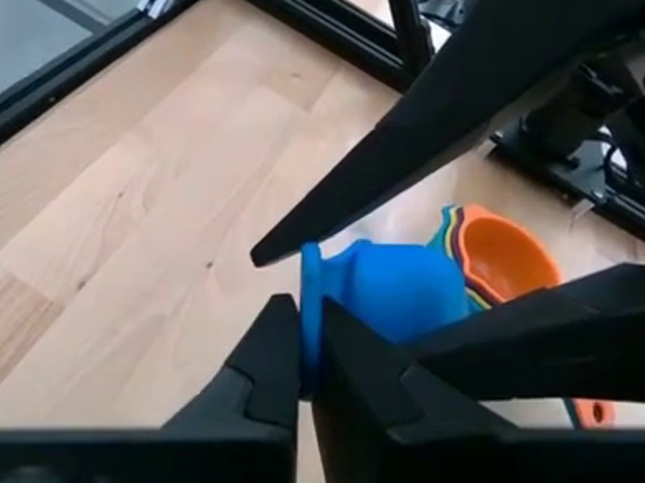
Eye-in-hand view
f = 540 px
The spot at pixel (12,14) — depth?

About 56.7 inches.

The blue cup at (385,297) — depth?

About 4.5 inches.

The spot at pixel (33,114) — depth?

About 12.6 inches.

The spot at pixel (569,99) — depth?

About 19.8 inches.

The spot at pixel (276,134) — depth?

About 16.3 inches.

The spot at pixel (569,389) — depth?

About 3.9 inches.

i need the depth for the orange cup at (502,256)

I'd estimate 14.4 inches.

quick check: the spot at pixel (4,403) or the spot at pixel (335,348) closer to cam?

The spot at pixel (335,348) is the nearer one.

